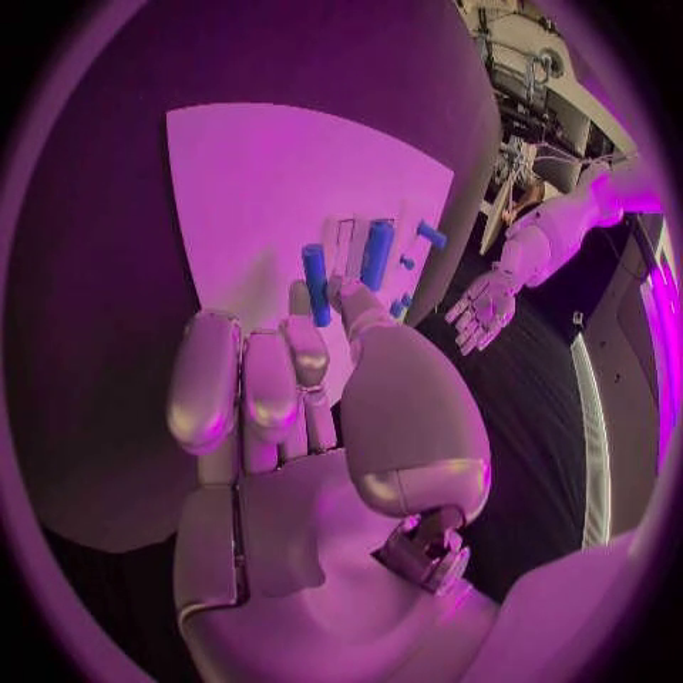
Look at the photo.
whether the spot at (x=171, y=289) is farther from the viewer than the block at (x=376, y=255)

No

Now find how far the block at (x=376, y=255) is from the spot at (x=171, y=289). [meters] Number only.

0.174

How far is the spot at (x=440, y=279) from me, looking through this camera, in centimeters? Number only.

54.1

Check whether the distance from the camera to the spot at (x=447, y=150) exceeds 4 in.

Yes

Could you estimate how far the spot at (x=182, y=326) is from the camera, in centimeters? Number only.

11.1

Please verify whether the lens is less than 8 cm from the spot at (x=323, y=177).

No

